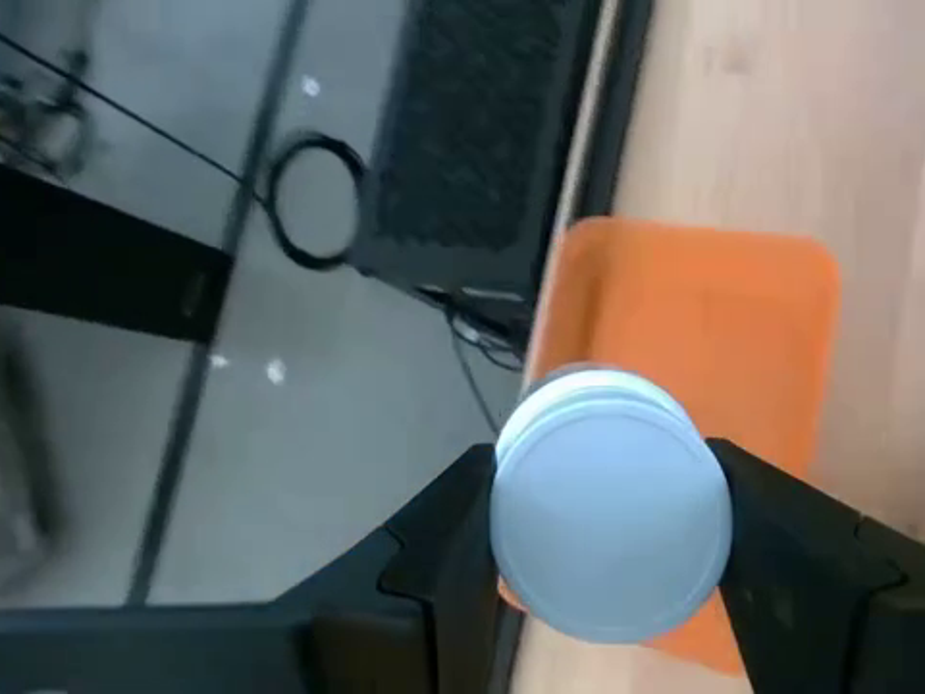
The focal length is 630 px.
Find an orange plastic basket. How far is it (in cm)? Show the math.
Location: (698, 307)
Edge pixels: (545, 302), (825, 363)
Span in the image = √((825 - 545)² + (363 - 302)²) = 287 px
Physical span ≈ 14.5 cm
Depth = focal length × physical span / span in the image = 630 × 14.5 / 287 = 31.8 cm
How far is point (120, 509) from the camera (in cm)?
148.1
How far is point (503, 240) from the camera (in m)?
0.689
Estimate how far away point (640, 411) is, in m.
0.090
